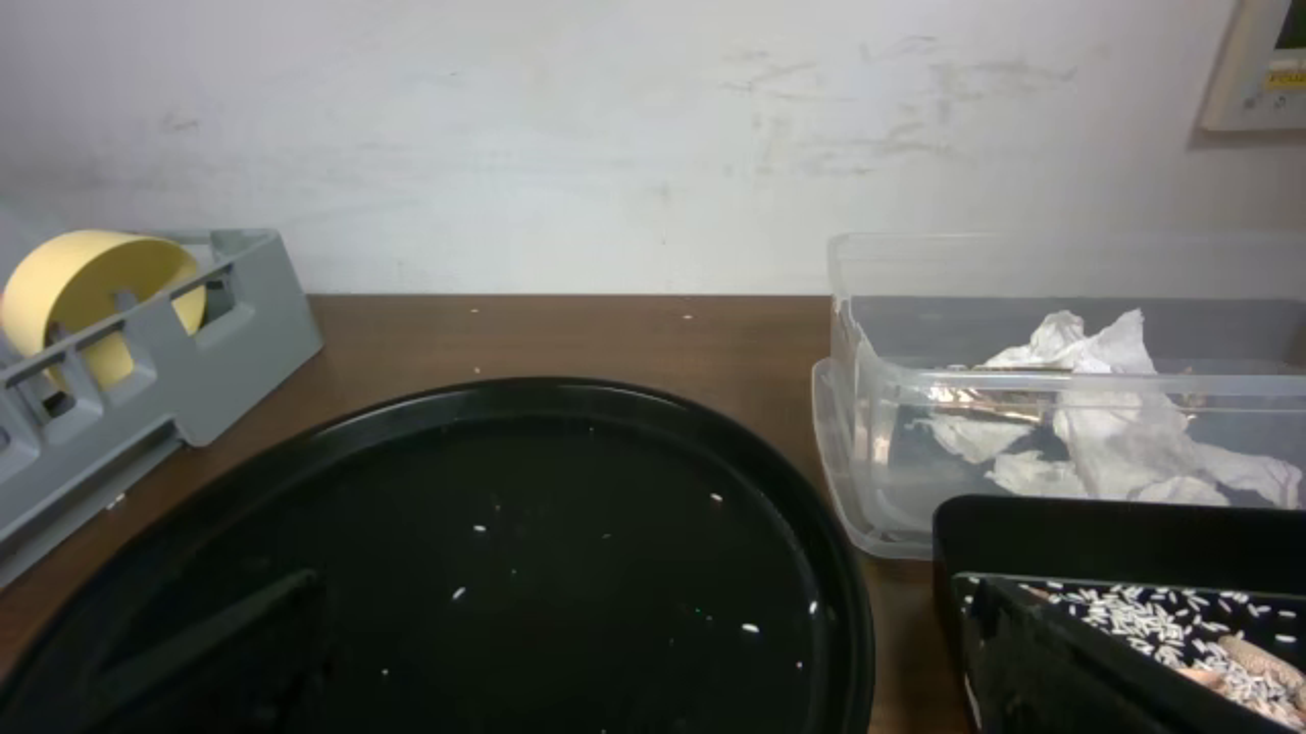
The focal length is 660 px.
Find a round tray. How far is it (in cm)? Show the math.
Position in the image: (527, 553)
Edge pixels: (117, 555), (849, 555)
Span in the image = 849 − 117 = 732 px
Actual span ≈ 36.1 cm
Depth = focal length × actual span / span in the image = 660 × 36.1 / 732 = 32.5 cm
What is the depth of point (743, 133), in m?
0.553
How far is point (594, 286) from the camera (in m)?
0.638
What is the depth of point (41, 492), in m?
0.344
